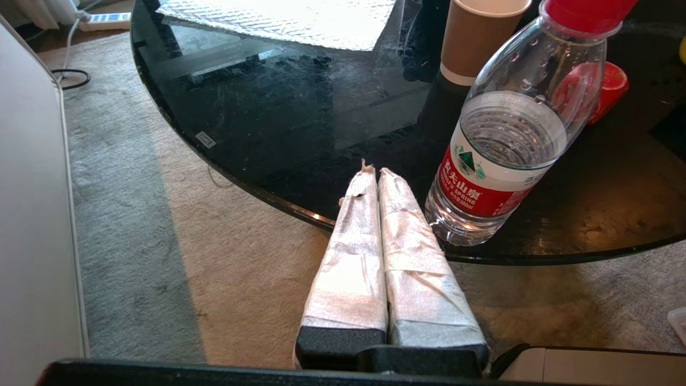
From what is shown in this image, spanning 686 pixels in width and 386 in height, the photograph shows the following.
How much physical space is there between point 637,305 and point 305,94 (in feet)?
2.60

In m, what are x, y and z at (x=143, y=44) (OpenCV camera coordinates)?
(-0.256, -0.198, 0.439)

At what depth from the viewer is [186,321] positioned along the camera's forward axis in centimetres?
68.2

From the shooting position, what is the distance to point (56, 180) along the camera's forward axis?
0.60m

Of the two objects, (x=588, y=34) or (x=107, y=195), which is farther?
(x=107, y=195)

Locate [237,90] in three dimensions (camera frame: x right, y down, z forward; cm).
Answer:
(-12.2, -12.5, 39.8)

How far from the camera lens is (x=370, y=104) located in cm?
38.8

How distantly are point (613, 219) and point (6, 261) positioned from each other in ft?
2.20

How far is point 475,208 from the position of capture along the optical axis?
24.1cm

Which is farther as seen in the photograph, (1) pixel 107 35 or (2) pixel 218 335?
(1) pixel 107 35

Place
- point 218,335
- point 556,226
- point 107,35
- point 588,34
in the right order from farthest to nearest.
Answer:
1. point 107,35
2. point 218,335
3. point 556,226
4. point 588,34

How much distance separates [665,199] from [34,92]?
976 mm

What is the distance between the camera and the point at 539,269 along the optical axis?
0.74 metres

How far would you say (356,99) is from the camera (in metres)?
0.39

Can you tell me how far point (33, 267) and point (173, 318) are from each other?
280 mm

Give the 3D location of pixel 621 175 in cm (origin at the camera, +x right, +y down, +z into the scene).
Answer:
(27.9, -2.3, 34.3)

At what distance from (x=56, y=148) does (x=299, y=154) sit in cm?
57.9

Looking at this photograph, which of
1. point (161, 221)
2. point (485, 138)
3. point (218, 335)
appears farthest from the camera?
point (161, 221)

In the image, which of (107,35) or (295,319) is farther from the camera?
(107,35)

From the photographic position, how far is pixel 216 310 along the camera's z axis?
0.69 metres

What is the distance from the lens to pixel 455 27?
0.35 meters

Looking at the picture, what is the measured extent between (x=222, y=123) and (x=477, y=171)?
10.81 inches

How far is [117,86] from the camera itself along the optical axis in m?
1.02
